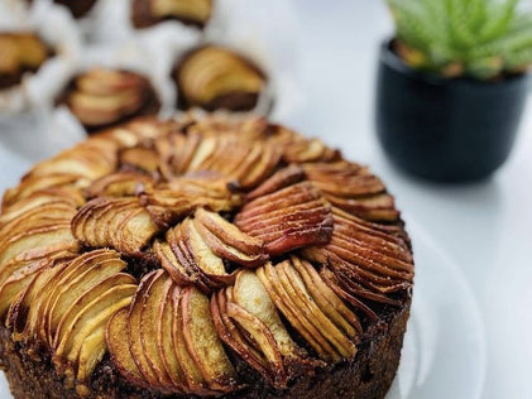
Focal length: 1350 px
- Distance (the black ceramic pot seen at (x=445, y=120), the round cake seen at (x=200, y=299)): 260mm
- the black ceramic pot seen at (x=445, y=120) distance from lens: 810mm
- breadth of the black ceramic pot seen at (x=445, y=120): 86mm
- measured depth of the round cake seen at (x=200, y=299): 615mm
